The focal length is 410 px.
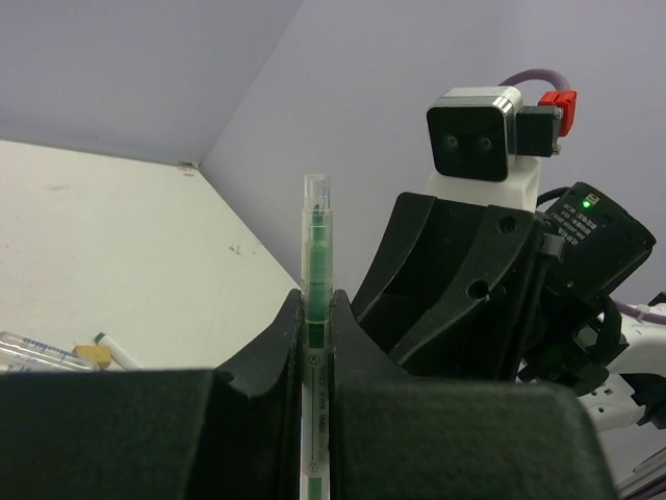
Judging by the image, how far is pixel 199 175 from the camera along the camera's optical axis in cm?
91.6

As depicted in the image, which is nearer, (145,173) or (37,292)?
(37,292)

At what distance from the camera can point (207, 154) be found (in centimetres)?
97.4

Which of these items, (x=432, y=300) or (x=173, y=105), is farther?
(x=173, y=105)

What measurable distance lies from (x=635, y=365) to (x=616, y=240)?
0.588 feet

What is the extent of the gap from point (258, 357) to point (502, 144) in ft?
0.519

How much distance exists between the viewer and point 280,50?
0.879 m

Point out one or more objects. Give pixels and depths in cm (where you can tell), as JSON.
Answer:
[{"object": "green-tipped marker", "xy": [117, 352], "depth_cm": 43.8}, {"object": "clear pen", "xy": [42, 352]}, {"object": "green pen", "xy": [316, 250]}]

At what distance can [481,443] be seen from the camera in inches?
1.23

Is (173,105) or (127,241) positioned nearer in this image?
(127,241)

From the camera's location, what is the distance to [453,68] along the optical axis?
72.9 cm

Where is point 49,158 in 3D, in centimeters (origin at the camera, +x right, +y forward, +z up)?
(-45.0, 62.1, 14.6)

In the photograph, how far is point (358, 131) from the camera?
81.2 centimetres

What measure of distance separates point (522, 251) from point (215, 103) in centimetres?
85.4

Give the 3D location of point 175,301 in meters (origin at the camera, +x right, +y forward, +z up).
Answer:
(-0.231, 0.567, -0.068)

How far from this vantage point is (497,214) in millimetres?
174

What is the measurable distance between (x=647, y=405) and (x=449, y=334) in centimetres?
40.7

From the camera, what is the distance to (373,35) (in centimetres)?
78.9
